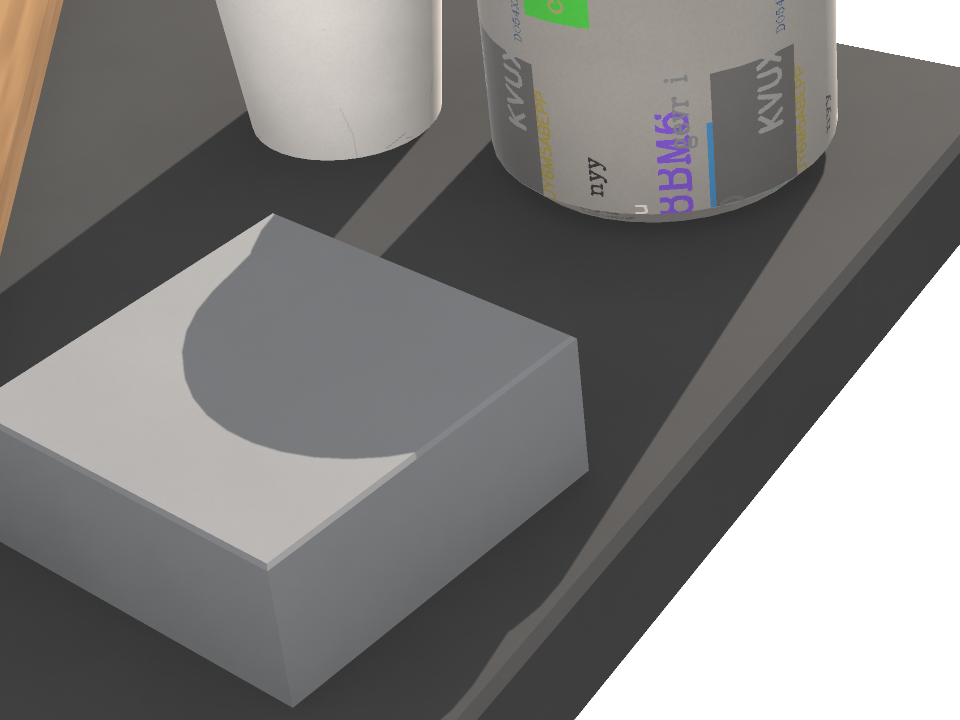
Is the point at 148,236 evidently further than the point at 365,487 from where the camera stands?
Yes

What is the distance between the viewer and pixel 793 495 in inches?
74.11

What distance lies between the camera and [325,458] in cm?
46.5

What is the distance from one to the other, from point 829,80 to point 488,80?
3.07 inches

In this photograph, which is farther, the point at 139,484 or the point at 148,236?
the point at 148,236

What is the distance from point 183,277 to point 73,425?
0.051 meters

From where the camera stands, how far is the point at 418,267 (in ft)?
1.890

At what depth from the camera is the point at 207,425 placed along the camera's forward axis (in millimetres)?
477

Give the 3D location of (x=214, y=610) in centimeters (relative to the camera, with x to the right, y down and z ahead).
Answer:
(-4.8, 4.5, 46.1)

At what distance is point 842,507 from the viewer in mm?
1866

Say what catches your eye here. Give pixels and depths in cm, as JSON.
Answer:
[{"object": "box", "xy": [287, 450], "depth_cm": 46.8}]

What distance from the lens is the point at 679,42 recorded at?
1.800 ft

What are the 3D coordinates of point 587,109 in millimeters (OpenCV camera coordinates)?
(24, -55, 562)

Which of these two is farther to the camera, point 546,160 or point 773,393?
point 546,160

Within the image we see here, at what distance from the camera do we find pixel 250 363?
0.492 m

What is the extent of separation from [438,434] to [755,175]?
5.42 inches

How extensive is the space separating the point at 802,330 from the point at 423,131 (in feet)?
0.413

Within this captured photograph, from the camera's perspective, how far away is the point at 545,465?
0.496 m
